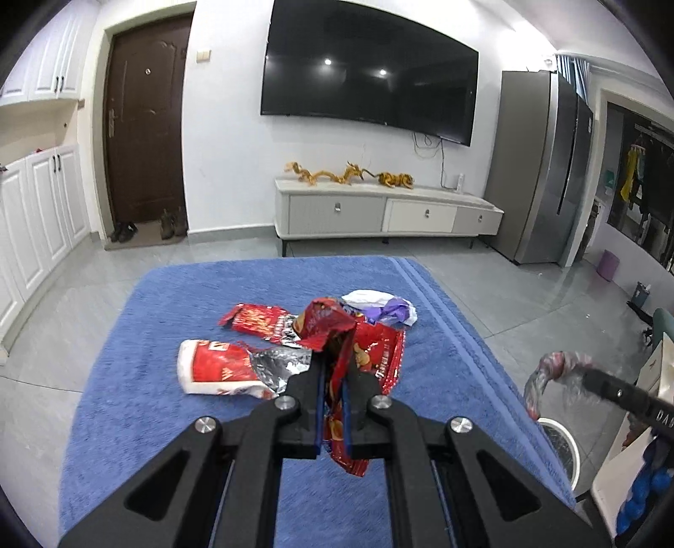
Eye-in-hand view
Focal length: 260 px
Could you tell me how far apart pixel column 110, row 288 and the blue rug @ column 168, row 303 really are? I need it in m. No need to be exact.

around 1.2 meters

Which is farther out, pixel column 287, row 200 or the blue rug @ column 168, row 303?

pixel column 287, row 200

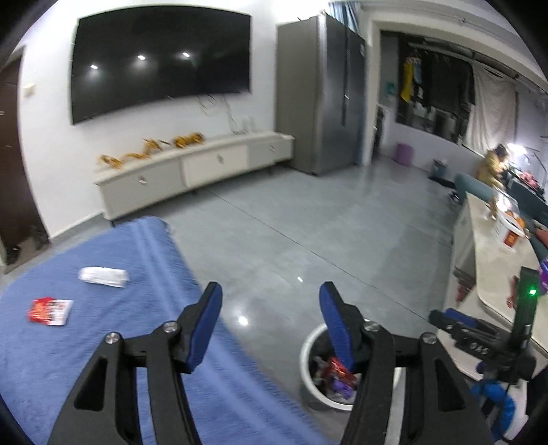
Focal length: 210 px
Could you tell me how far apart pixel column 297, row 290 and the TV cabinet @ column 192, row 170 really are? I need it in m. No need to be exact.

around 1.1 meters

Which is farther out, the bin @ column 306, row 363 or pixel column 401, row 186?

pixel column 401, row 186

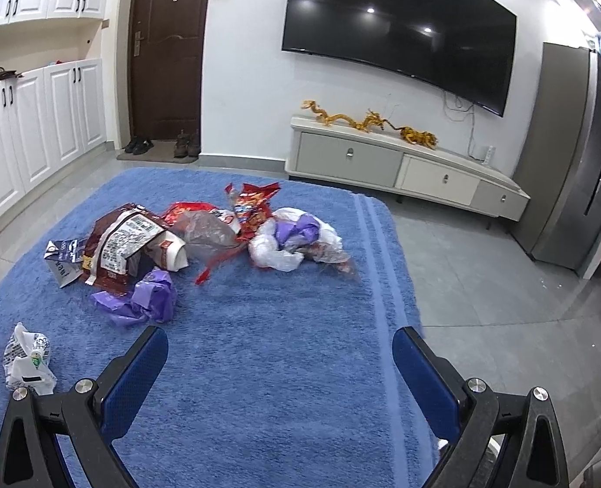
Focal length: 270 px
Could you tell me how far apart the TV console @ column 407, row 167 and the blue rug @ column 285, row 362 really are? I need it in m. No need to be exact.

around 1.5 meters

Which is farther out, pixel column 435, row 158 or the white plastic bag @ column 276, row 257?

pixel column 435, row 158

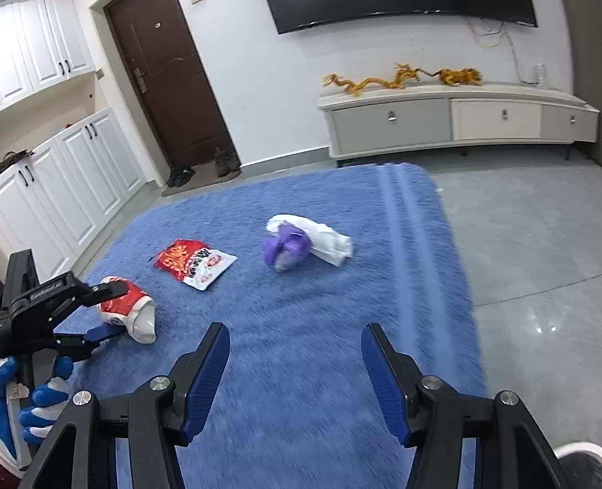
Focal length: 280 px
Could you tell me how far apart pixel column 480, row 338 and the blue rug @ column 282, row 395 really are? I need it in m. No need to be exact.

around 0.7 meters

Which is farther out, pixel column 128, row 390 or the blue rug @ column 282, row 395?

pixel column 128, row 390

